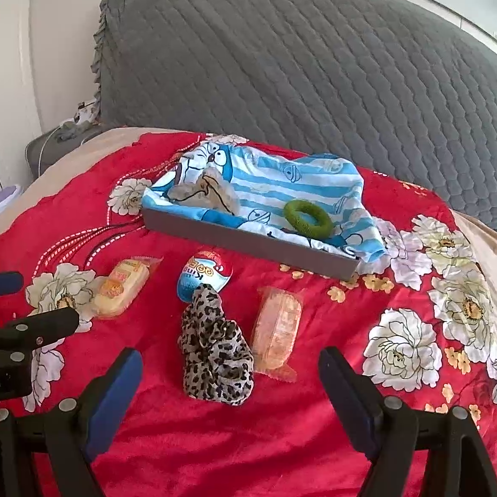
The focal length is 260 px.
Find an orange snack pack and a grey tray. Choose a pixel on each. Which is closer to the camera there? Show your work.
Orange snack pack: at (277, 327), depth ~ 23.5 cm
Grey tray: at (247, 242), depth ~ 31.9 cm
Depths: 23.5 < 31.9
Answer: orange snack pack
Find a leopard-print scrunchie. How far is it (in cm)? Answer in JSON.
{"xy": [213, 350], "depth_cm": 20.1}
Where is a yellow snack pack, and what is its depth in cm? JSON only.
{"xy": [120, 286], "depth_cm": 26.5}
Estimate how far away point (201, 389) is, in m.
0.188
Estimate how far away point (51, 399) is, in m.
0.197
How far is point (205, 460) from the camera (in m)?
0.170
